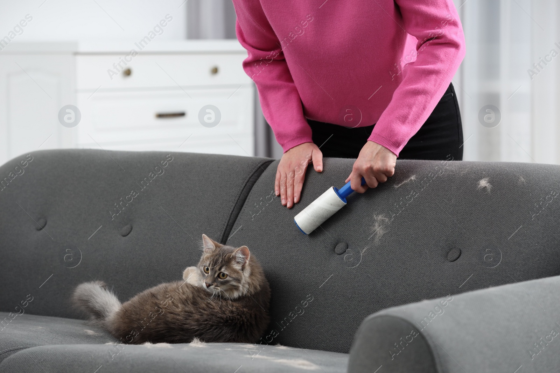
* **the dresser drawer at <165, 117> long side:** 0.74 m.
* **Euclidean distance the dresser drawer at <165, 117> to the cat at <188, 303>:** 1.88 m.
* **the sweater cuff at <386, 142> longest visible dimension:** 0.08 m.
